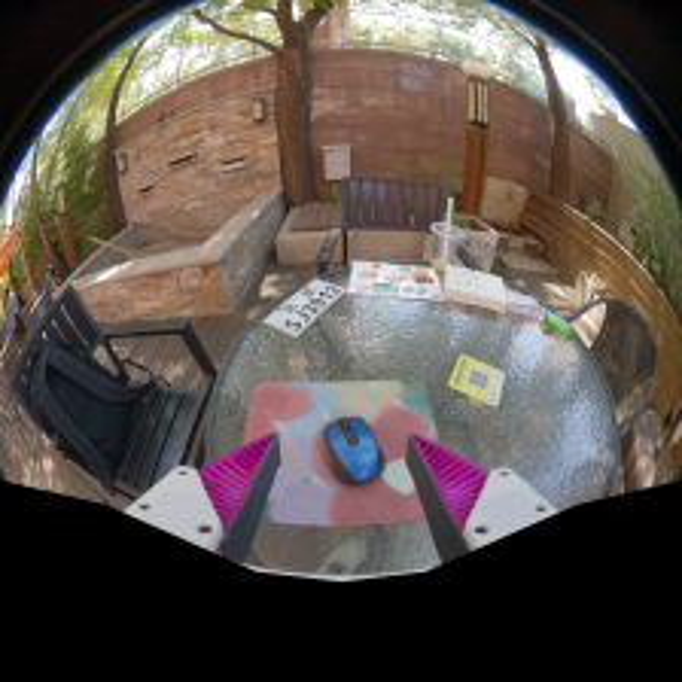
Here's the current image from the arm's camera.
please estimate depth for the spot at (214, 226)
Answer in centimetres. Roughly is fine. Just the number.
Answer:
298
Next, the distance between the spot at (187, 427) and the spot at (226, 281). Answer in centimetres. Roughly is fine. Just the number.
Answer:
118
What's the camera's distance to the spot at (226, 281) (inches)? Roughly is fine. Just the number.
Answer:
62
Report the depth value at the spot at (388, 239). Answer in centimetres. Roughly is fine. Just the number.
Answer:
218
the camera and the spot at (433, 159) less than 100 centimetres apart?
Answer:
No.
